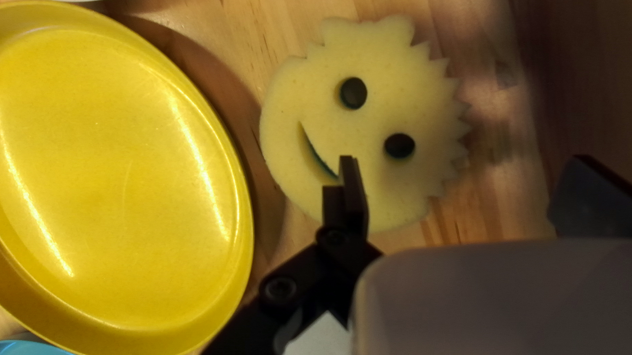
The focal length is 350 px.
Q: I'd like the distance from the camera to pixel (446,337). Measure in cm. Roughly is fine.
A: The camera is 6 cm from pixel (446,337).
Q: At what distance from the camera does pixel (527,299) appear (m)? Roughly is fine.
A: Pixel (527,299) sits about 0.07 m away.
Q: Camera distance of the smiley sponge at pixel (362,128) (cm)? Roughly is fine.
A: 17 cm, roughly.
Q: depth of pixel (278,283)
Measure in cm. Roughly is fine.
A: Around 9 cm.
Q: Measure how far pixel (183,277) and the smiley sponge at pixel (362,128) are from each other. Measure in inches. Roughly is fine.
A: Looks like 7 in.
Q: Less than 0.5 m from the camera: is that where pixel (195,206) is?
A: Yes
